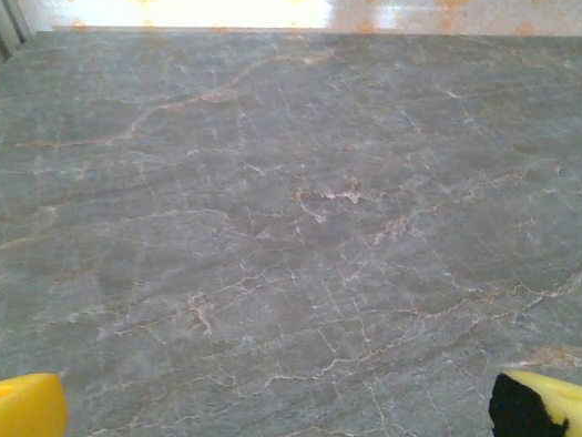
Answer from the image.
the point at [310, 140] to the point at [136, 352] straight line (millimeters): 173
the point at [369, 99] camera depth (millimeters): 326
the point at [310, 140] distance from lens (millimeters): 292
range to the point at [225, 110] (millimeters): 318
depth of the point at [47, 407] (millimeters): 85
